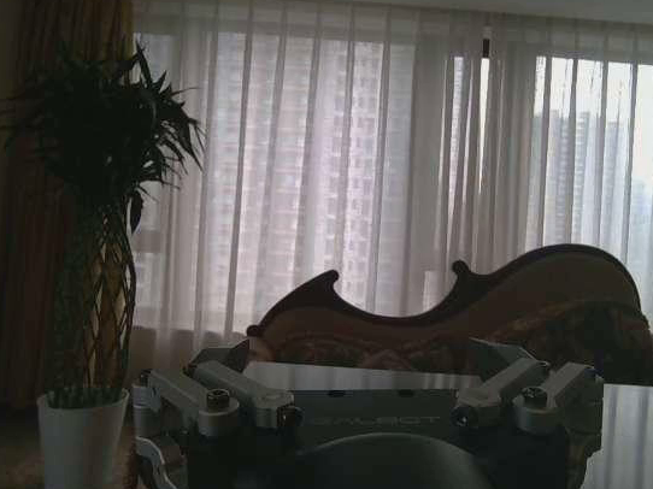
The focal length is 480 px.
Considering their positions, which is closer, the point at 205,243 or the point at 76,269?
the point at 76,269

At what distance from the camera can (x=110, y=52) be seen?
229.0 cm

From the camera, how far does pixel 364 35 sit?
8.619 feet

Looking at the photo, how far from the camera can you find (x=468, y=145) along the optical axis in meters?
2.640

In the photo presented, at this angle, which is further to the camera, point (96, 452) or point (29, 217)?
point (29, 217)

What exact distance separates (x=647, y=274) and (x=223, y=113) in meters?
2.556

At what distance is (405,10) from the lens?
2.627 metres

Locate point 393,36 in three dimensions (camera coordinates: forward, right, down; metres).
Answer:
(2.628, 0.375, -1.164)

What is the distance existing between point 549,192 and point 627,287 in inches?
32.29

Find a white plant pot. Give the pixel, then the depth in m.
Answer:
[81,439], 1.781 m

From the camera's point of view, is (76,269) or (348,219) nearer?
(76,269)

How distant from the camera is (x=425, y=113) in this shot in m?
2.628

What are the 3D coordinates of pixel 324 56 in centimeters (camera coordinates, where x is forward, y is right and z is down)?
(262.6, -0.9, -105.0)

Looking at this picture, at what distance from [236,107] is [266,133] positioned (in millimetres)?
219

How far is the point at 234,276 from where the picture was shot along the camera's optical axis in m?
2.610

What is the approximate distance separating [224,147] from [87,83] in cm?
92.4

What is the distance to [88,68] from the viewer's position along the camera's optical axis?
179.4 centimetres

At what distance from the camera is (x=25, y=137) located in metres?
2.395
